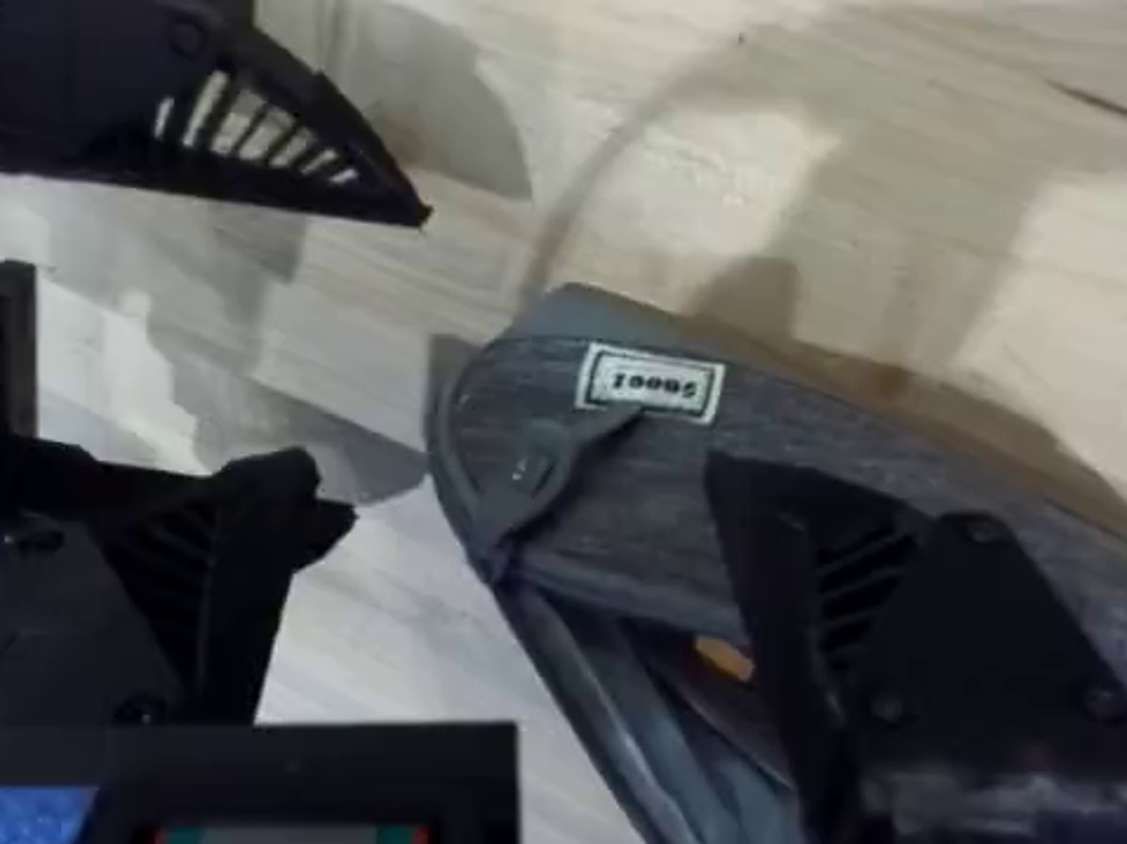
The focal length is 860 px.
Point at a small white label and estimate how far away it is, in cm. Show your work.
Position in the image: (664, 384)
Opposite edges: (579, 374), (721, 391)
Size in the image = √((721 − 579)² + (391 − 374)²) = 143 px
Real size ≈ 3.8 cm
Distance = focal length × real size ÷ size in the image = 860 × 3.8 ÷ 143 = 22.9 cm
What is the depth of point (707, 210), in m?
0.25
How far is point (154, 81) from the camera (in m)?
0.16
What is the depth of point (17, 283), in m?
0.23
